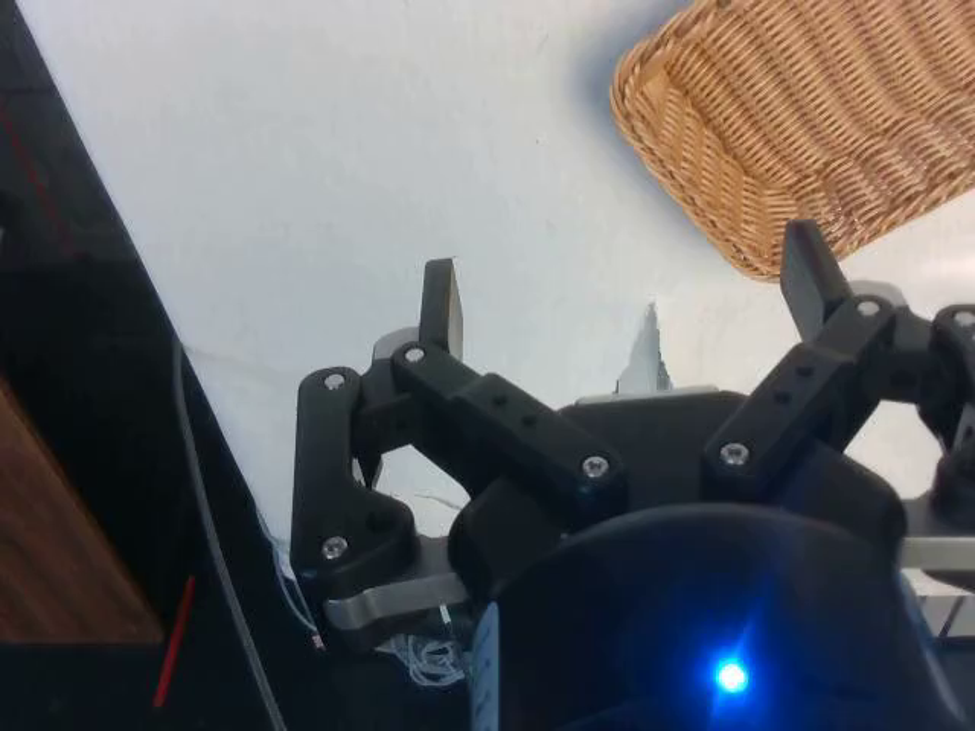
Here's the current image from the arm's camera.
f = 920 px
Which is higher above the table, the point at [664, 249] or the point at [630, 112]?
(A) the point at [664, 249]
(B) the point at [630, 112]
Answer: B
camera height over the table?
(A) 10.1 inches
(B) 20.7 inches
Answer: B
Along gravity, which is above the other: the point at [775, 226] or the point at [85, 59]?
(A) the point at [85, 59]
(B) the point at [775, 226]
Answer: B
